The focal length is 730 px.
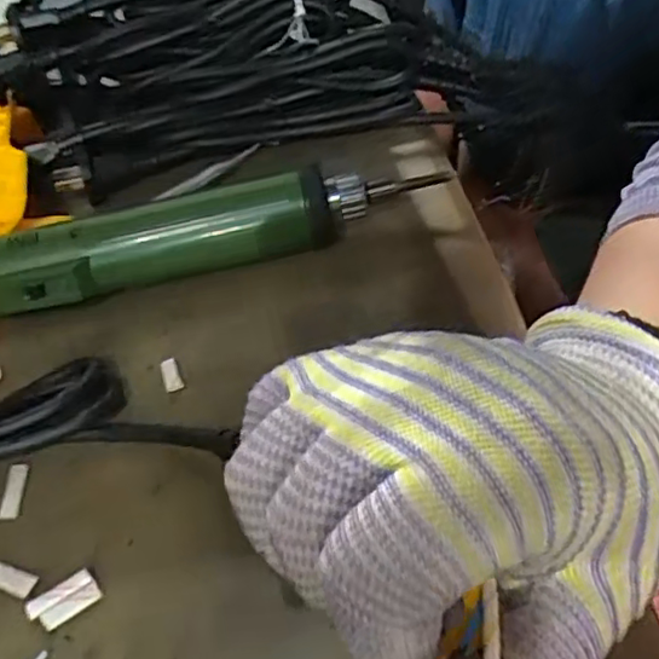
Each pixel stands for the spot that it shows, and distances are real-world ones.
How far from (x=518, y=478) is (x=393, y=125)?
340 millimetres

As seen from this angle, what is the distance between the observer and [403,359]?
0.176 meters

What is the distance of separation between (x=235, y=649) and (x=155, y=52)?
348 millimetres

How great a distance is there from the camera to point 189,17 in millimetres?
440

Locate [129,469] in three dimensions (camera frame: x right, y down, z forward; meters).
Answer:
(-0.082, 0.057, 0.297)

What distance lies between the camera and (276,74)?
0.437 meters

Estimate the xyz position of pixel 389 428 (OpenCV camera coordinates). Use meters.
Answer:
(0.013, 0.021, 0.157)

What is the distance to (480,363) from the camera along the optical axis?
0.539 feet

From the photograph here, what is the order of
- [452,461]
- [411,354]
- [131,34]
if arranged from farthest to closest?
[131,34], [411,354], [452,461]

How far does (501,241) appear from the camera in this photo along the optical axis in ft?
3.115

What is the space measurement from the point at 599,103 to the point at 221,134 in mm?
373

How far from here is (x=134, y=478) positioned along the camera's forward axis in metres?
0.294

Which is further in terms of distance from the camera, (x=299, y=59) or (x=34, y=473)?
(x=299, y=59)

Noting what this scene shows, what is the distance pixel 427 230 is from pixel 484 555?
0.851 feet

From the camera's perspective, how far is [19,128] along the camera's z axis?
44.4 centimetres

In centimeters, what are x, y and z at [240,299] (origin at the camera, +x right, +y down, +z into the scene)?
(-4.5, -1.5, 36.3)

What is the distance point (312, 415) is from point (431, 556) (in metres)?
0.048

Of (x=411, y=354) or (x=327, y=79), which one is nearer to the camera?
(x=411, y=354)

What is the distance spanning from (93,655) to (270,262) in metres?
0.199

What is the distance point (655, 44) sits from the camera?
631 millimetres

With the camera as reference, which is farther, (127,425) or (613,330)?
(127,425)

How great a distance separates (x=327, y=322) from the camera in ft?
1.164

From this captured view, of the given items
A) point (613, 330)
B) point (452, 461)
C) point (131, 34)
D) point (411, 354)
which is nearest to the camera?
point (452, 461)
